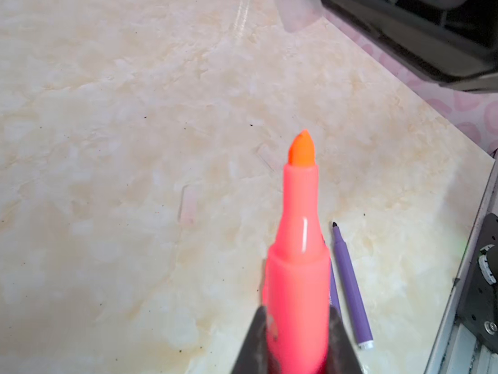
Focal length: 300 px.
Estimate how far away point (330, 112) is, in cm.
49.8
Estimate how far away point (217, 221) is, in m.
0.319
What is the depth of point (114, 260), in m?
0.265
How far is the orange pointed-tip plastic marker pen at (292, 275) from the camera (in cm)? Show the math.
Actual size ≈ 1.5 cm
Edges: (265, 275), (329, 277)
Size in the image = √((329 − 265)² + (277 − 275)²) = 64 px
Depth = focal length × actual size ÷ size in the image = 300 × 1.5 ÷ 64 = 7.0 cm
